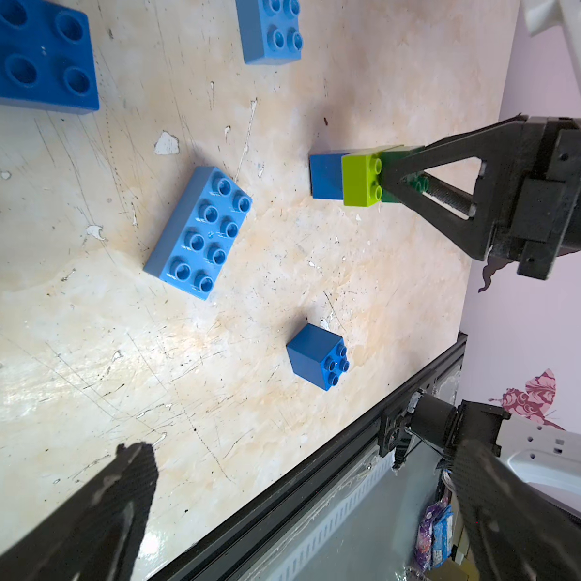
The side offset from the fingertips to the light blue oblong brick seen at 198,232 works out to 5 centimeters left.
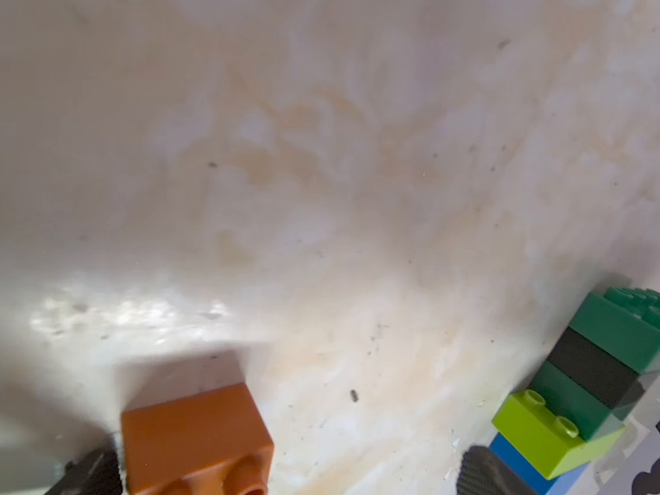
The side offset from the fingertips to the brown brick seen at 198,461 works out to 2 centimeters left.
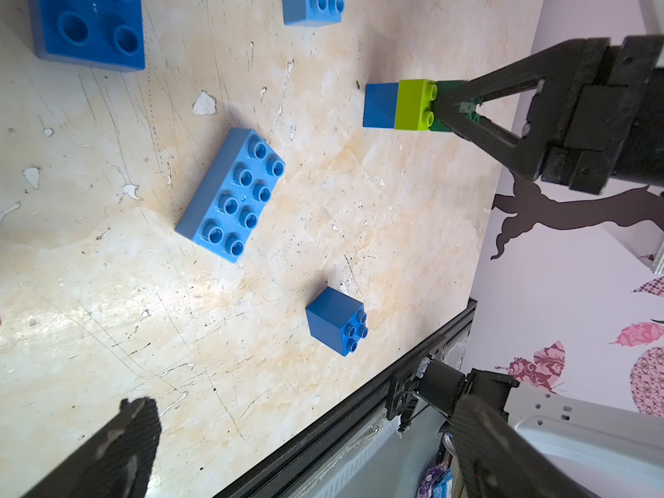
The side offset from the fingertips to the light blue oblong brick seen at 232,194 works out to 4 centimeters left.
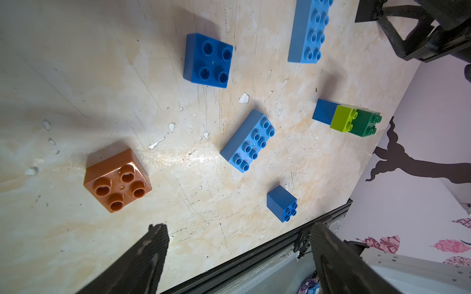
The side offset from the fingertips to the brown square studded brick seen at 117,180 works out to 9 centimeters left.
